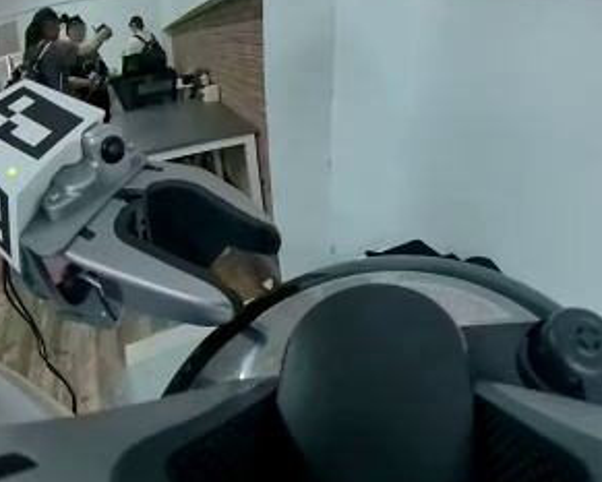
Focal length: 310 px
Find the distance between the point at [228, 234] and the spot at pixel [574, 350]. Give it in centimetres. 20.7 cm
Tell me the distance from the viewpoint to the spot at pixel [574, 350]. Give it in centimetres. 8.8 cm
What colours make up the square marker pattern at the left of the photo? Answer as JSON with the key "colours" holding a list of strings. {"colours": ["black", "white"]}
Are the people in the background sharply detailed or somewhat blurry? Somewhat blurry
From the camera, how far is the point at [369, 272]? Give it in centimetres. 17.1 cm
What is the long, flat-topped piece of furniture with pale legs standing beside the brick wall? A desk or table
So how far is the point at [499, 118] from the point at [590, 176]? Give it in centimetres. 18.3 cm
